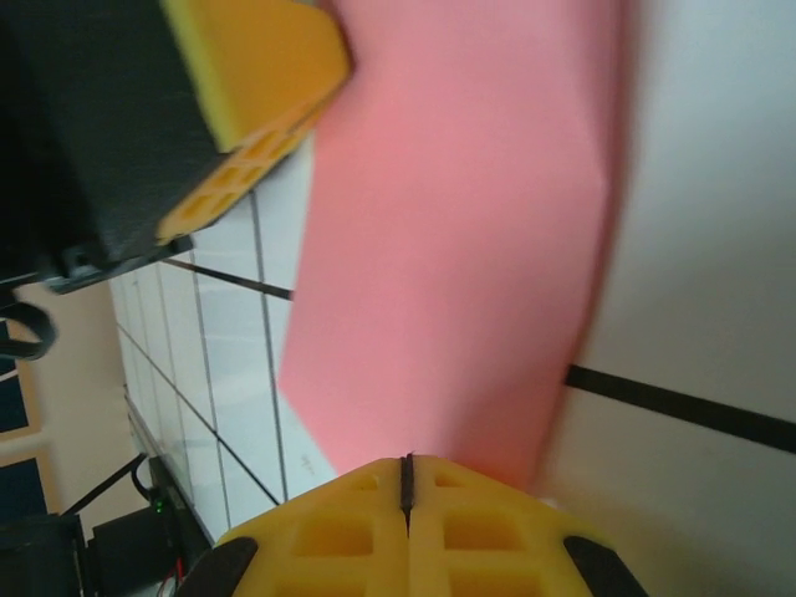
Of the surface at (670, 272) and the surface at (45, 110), the surface at (45, 110) is higher.
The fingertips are 2.0 cm off the table.
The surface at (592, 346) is 0.0 cm above the table.
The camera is 7.0 cm above the table.
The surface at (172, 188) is 4.5 cm above the table.
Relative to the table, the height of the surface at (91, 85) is 5.5 cm.
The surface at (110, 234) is 5.6 cm above the table.
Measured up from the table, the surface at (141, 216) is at 5.1 cm.
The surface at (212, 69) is 3.6 cm above the table.
